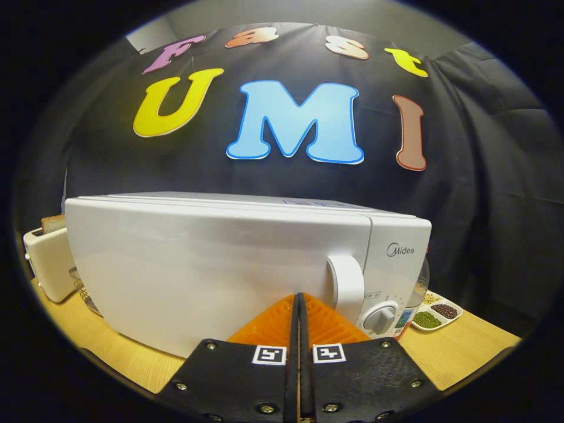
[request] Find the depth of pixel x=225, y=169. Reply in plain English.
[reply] From the viewpoint of this photo, pixel x=225, y=169 is 45.8 centimetres away.
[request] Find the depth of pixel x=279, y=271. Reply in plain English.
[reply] From the viewpoint of this photo, pixel x=279, y=271 is 12.7 centimetres away.
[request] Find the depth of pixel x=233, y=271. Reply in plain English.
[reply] From the viewpoint of this photo, pixel x=233, y=271 is 12.4 centimetres away.
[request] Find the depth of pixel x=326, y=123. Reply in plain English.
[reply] From the viewpoint of this photo, pixel x=326, y=123 is 44.1 centimetres away.
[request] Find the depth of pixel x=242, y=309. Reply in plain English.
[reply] From the viewpoint of this photo, pixel x=242, y=309 is 12.8 centimetres away.
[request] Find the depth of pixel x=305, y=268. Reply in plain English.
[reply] From the viewpoint of this photo, pixel x=305, y=268 is 12.8 centimetres away.
